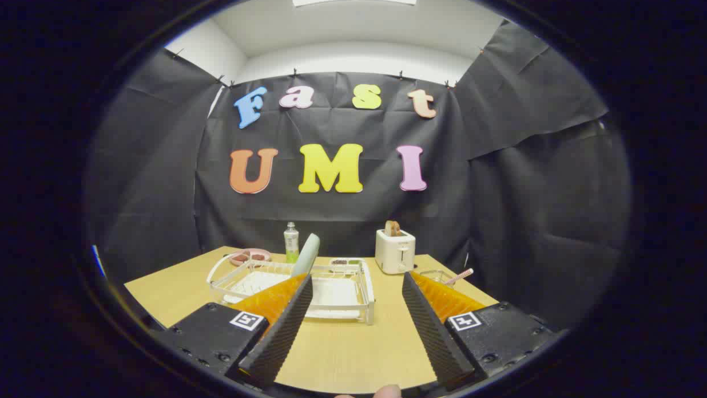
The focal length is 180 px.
[request] I need to know which of the spot at pixel (424, 103) and the spot at pixel (272, 282) is farther from the camera.
[reply] the spot at pixel (424, 103)
[request] Depth to the spot at pixel (400, 155), please. Answer in inches.
[reply] 40.3 inches
[request] What is the Euclidean distance between the spot at pixel (238, 161) and the spot at pixel (424, 103), in inches?
[reply] 49.8 inches
[request] Roughly how far is the spot at pixel (390, 124) from the spot at pixel (272, 282) in the actual scene, in inches?
[reply] 43.3 inches
[request] How far does the spot at pixel (314, 186) lie from the point of view of this shot, in inches?
[reply] 38.4 inches
[request] How far does the spot at pixel (238, 161) lie from the point of view of this shot, in inches?
[reply] 36.3 inches
